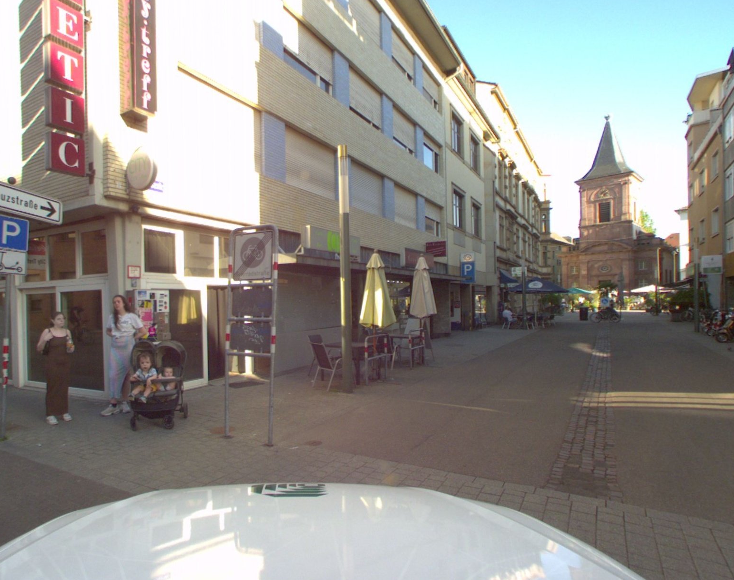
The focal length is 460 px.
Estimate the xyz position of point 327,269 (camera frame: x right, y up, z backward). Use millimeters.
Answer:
(-1162, 527, -12592)

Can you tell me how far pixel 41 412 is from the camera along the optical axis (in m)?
6.20

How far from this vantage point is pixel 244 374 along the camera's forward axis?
9.71m

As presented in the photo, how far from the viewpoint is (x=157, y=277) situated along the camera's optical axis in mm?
7666

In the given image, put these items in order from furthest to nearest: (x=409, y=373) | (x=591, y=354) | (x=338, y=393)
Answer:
(x=591, y=354)
(x=409, y=373)
(x=338, y=393)

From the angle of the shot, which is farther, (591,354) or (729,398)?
(591,354)

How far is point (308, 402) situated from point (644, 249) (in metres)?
87.1

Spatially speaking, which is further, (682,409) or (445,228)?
(445,228)

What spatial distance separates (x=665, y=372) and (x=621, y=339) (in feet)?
34.0

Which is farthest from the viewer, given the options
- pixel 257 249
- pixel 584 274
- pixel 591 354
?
pixel 584 274

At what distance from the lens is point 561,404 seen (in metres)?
7.78

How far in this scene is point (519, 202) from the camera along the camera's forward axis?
43397 millimetres

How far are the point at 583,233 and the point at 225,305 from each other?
86408mm

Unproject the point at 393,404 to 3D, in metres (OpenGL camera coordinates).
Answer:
(0.35, -1.79, -7.44)

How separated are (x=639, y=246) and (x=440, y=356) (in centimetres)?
7812

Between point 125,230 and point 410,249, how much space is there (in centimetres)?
1023

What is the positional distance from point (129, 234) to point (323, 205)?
598cm

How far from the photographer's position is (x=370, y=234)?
14805mm

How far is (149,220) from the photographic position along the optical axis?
7573mm

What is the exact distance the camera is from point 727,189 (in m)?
29.0

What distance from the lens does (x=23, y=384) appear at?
8.11 metres

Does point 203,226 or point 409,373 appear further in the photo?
point 409,373

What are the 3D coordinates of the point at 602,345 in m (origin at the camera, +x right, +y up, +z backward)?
(8.53, -2.09, -19.27)
